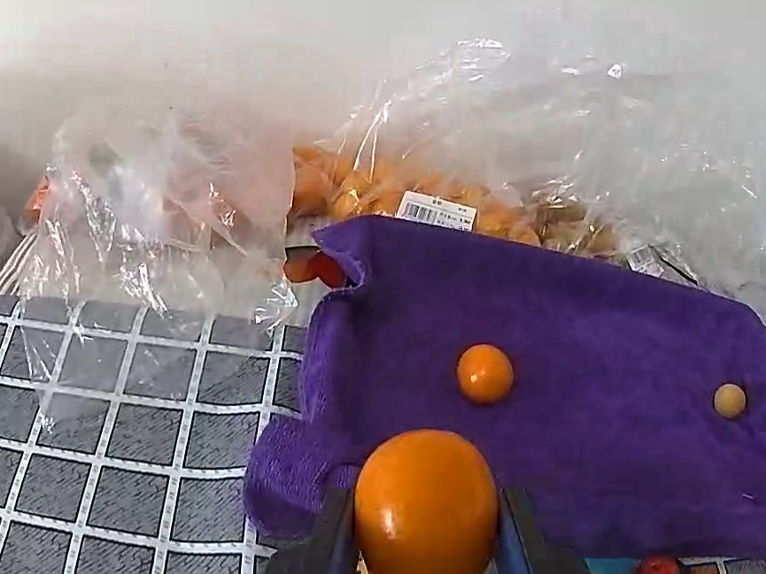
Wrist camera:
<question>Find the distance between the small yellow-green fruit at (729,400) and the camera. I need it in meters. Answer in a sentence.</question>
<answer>The estimated depth of the small yellow-green fruit at (729,400) from the camera is 0.337 meters.</answer>
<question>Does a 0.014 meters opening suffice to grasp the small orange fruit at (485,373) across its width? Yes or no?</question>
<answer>No.</answer>
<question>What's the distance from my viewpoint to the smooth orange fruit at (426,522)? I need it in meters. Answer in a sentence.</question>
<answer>The range from the camera to the smooth orange fruit at (426,522) is 0.101 meters.</answer>
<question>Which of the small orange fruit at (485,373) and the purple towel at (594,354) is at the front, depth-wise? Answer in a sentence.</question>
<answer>Checking the small orange fruit at (485,373) against the purple towel at (594,354), the one with less depth is the small orange fruit.</answer>
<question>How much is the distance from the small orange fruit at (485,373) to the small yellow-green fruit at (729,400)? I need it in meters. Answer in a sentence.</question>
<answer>Taking depth into account, the small orange fruit at (485,373) and the small yellow-green fruit at (729,400) are 0.185 meters apart.</answer>
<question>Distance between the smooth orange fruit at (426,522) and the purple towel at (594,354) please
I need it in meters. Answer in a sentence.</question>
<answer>The actual distance between the smooth orange fruit at (426,522) and the purple towel at (594,354) is close to 0.286 meters.</answer>
